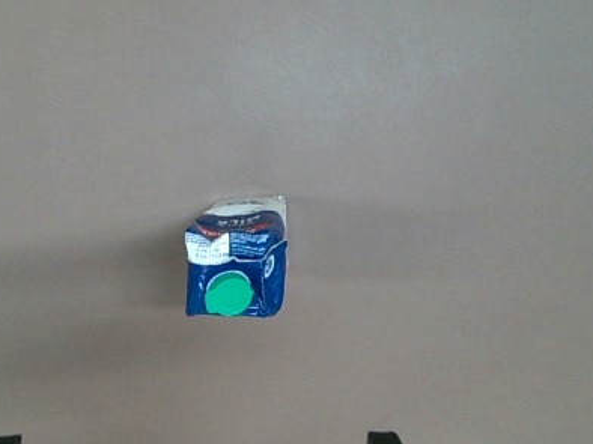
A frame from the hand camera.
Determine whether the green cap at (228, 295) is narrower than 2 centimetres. no
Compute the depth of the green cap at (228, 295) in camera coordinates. The green cap at (228, 295) sits about 42 centimetres away.
